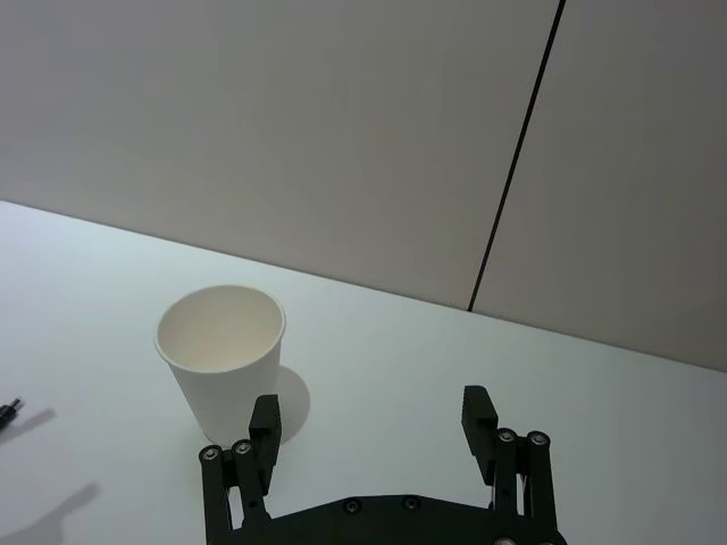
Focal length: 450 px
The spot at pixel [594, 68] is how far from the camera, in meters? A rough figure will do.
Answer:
0.33 m
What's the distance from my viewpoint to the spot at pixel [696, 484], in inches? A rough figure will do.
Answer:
14 in
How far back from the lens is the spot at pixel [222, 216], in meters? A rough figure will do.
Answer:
0.52 m
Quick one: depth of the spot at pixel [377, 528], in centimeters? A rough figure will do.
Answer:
11 cm
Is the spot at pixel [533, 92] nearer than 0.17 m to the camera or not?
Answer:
no
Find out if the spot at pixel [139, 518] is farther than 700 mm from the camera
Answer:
no
